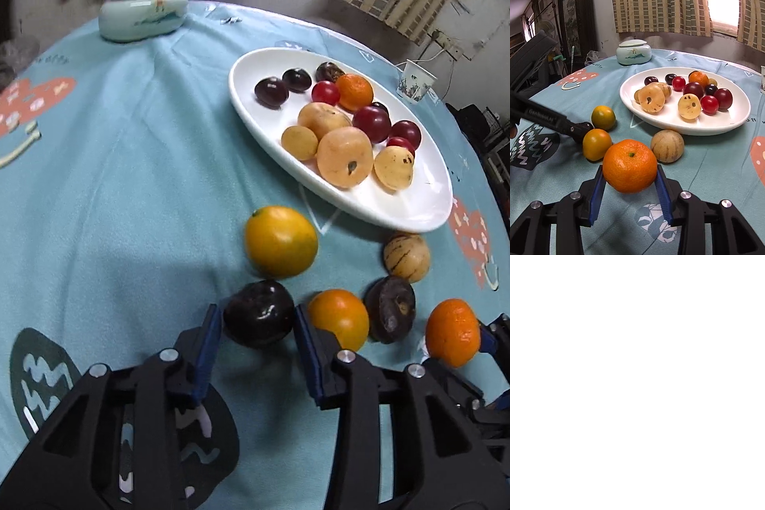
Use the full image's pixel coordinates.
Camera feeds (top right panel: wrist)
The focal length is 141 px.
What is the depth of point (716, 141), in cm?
17.6
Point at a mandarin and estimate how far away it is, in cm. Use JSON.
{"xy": [630, 165], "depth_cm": 10.1}
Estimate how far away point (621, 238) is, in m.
0.107
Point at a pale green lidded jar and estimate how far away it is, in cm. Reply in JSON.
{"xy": [633, 52], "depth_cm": 43.4}
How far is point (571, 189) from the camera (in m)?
0.150
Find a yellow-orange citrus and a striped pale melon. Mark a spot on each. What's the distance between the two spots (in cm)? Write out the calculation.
Yellow-orange citrus: at (603, 117), depth ≈ 20.9 cm
Striped pale melon: at (667, 146), depth ≈ 15.2 cm
Offset across the image ≈ 9.0 cm
Depth offset = 20.9 − 15.2 = 5.7 cm
Total distance = √(offset across the image² + depth offset²) = √(9.0² + 5.7²) = 10.7 cm
